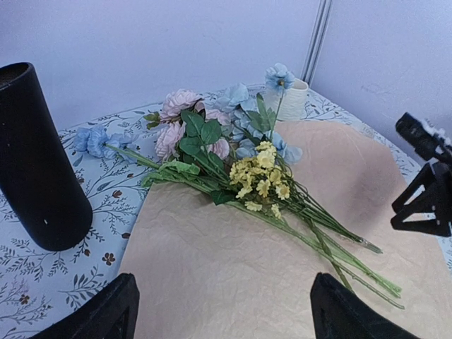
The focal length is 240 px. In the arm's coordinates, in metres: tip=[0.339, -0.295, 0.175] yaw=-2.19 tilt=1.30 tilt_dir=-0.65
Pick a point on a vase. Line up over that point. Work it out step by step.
Vase: pixel (35, 162)
Where the gripper would land: (202, 338)
Offset right in the image: about -0.170 m
Offset up in the image: about 0.095 m
Image right, in the arm's axes = (cos(yaw), sin(yaw)) = (cos(-2.19), sin(-2.19)) = (-0.580, -0.814)
Image up, in the arm's axes = (-sin(yaw), cos(yaw)) = (0.814, -0.580)
Move = offset right * image right + offset up * image up = -0.170 * (-0.580, -0.814) + 0.095 * (0.814, -0.580) = (0.176, 0.083) m
Target = tip + move = (0.339, -0.295) + (0.176, 0.083) = (0.515, -0.212) m
Distance to move = sqrt(0.176^2 + 0.083^2) = 0.195 m
Lined up before moving (within 0.02 m)? 0.195 >= 0.02, so no
